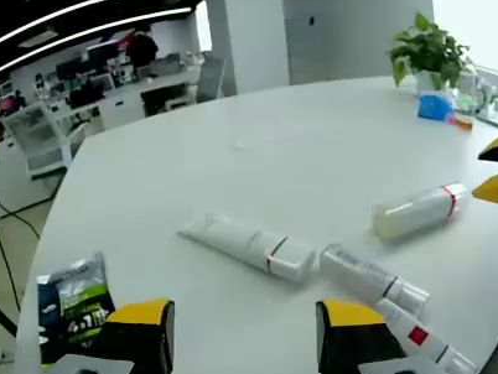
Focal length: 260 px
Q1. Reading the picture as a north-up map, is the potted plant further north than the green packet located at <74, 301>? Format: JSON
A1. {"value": "yes"}

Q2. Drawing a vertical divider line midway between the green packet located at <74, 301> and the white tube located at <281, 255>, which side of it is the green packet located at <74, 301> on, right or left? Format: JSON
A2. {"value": "left"}

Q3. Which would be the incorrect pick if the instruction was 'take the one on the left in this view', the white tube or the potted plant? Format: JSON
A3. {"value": "the potted plant"}

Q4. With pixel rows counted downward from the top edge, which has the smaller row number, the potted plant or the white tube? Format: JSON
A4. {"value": "the potted plant"}

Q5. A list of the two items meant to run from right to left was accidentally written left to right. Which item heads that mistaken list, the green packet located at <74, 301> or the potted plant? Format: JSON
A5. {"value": "the green packet"}

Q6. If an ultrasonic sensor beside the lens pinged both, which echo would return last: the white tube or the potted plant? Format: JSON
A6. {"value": "the potted plant"}

